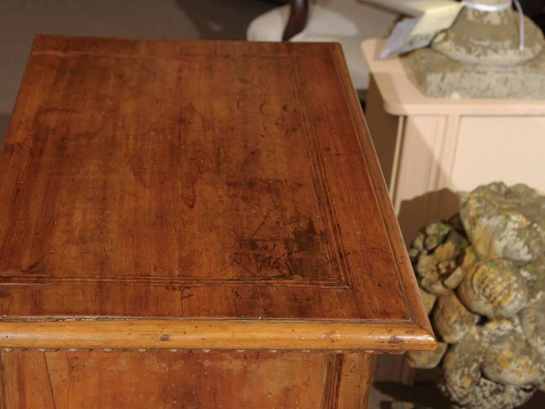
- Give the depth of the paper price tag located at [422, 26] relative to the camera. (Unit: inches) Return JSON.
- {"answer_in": 69.8}
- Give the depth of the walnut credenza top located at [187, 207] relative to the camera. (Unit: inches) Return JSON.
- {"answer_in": 51.7}
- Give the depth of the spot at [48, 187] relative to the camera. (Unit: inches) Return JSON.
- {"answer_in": 52.5}
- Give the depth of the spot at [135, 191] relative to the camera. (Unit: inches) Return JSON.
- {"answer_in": 52.5}
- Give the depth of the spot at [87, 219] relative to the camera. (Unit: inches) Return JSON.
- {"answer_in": 50.8}
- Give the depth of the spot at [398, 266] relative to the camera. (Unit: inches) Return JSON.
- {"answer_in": 49.2}
